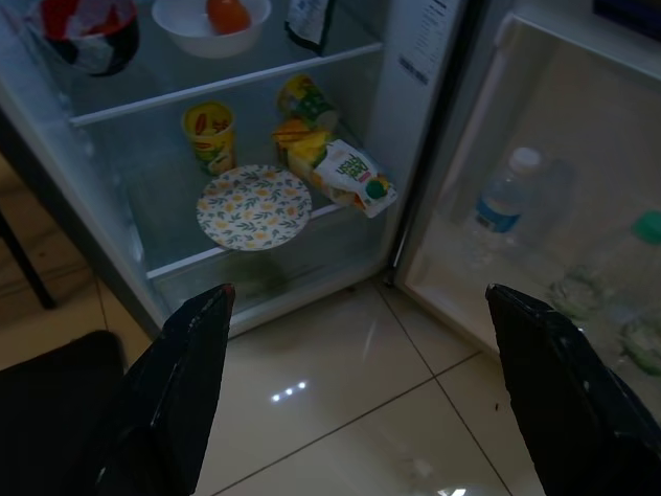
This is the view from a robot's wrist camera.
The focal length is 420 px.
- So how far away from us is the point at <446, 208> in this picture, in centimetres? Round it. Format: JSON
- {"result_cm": 51}
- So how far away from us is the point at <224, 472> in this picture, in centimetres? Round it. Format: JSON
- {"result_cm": 63}
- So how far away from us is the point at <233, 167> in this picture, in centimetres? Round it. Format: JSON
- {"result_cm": 59}
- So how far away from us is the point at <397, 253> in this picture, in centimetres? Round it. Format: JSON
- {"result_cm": 71}
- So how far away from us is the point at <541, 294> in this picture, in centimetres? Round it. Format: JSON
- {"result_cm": 46}
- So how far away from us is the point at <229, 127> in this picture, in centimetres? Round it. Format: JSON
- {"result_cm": 53}
